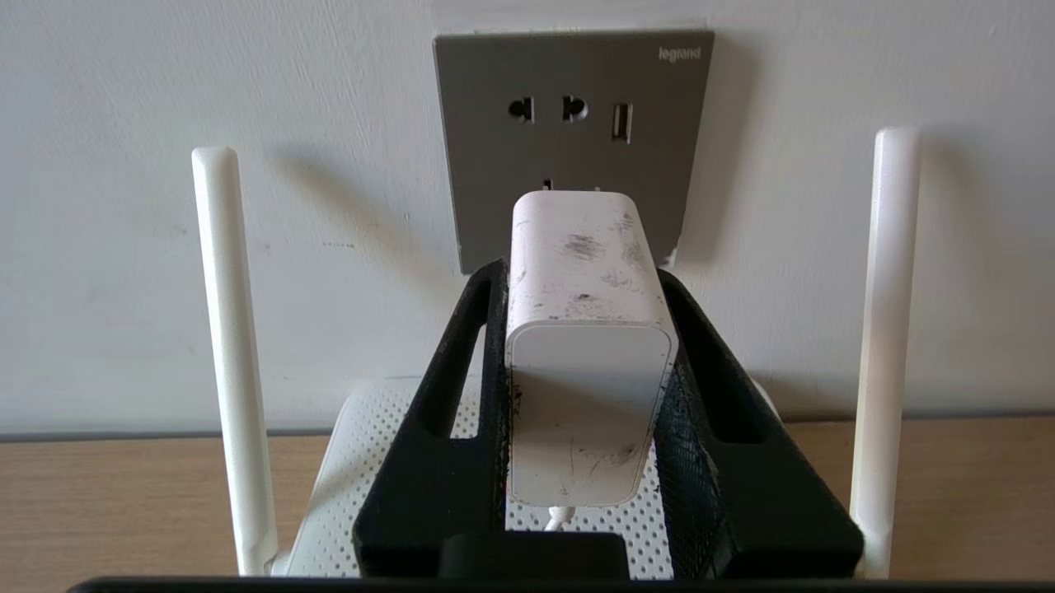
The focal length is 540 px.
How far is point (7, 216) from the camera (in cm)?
20.1
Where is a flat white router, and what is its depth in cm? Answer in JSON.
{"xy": [347, 461], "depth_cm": 22.2}
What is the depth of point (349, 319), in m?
0.24
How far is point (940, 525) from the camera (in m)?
0.25
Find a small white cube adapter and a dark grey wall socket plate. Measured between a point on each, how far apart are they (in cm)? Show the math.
Small white cube adapter: pixel (587, 362), depth ≈ 9.7 cm
Dark grey wall socket plate: pixel (574, 108), depth ≈ 17.5 cm
Offset in the image plane ≈ 7.5 cm
Depth offset = 17.5 − 9.7 = 7.8 cm
Total distance = √(offset in the image plane² + depth offset²) = √(7.5² + 7.8²) = 10.8 cm
